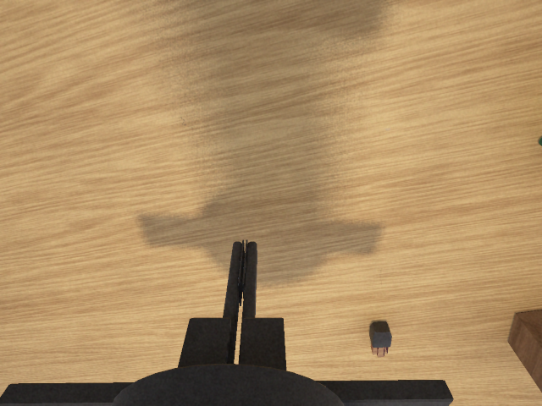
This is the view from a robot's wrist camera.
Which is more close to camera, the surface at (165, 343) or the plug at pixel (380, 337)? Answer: the plug at pixel (380, 337)
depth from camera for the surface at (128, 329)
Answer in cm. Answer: 23.9 cm
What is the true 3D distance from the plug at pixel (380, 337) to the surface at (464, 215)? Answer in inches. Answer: 4.3 in
